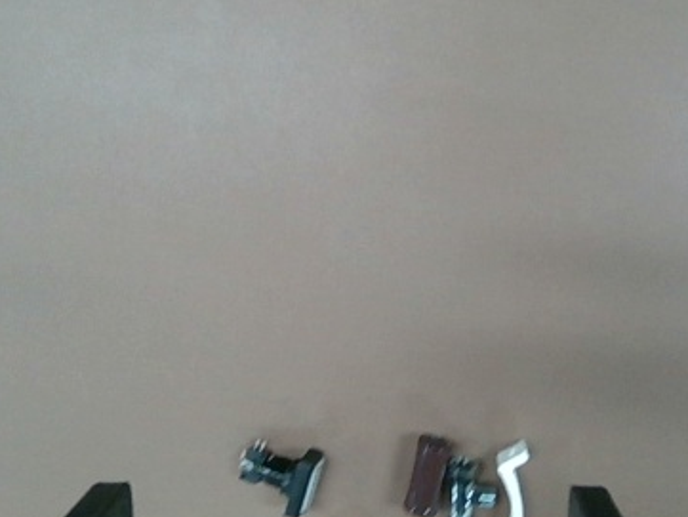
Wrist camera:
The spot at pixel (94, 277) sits 0.613 metres from the camera.
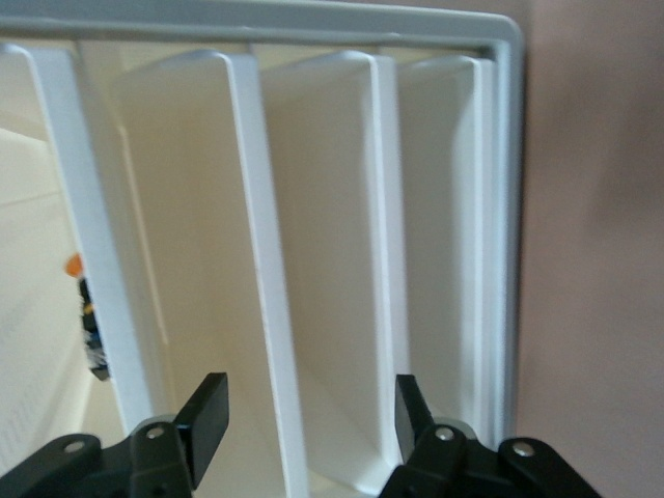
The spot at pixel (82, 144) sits 0.141 metres from the camera.
